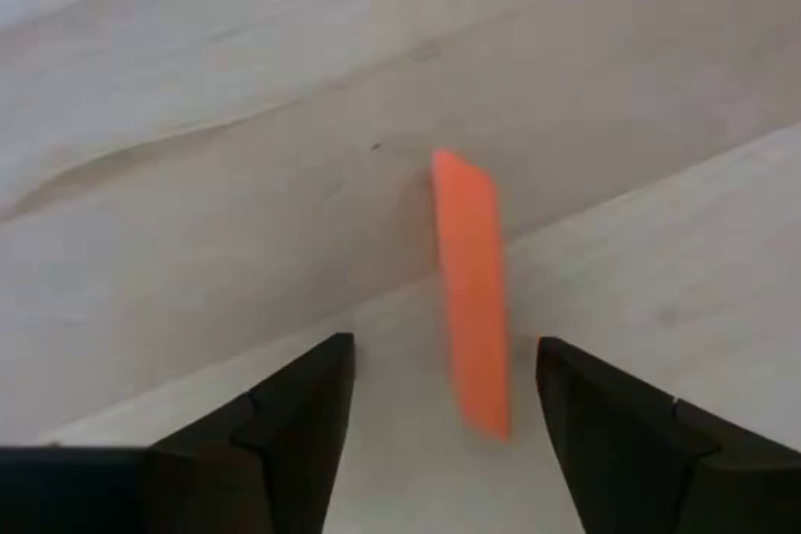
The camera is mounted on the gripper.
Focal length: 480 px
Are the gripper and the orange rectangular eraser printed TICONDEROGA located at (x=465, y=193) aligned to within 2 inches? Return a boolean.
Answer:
True
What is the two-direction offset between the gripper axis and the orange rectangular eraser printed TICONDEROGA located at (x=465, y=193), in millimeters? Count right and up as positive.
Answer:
[5, 35]
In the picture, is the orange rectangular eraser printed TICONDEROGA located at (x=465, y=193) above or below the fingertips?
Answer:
Above
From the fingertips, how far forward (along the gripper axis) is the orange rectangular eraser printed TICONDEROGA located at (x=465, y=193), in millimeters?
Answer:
13
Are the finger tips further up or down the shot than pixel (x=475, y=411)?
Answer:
Up
